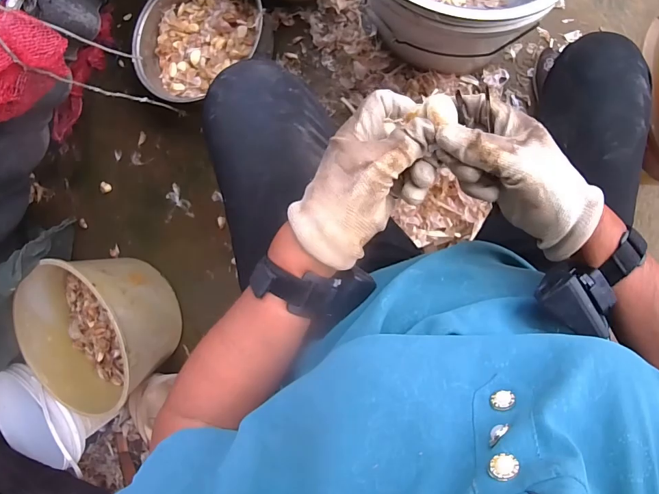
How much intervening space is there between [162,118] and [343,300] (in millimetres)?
717

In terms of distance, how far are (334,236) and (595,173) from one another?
263mm

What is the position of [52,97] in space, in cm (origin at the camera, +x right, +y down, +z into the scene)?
(-51.0, -25.9, 61.1)

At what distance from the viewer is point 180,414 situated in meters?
0.307

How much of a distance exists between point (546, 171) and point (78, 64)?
98.3 cm

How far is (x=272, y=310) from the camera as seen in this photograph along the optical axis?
12.34 inches

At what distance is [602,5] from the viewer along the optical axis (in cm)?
67.0

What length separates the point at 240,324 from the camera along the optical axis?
316 millimetres

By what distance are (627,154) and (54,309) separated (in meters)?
1.062

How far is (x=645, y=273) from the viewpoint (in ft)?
0.821

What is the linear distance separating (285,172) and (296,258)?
0.396 feet

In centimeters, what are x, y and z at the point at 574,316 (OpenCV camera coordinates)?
(17.8, 5.6, 26.7)

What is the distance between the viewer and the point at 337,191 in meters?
0.291

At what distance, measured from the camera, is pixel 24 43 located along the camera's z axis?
0.334m

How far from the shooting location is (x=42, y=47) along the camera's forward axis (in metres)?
0.356

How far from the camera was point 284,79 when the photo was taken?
41.0 cm

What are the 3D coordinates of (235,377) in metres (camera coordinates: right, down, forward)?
(-0.072, 0.103, 0.311)

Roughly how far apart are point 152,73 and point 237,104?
1.586 ft
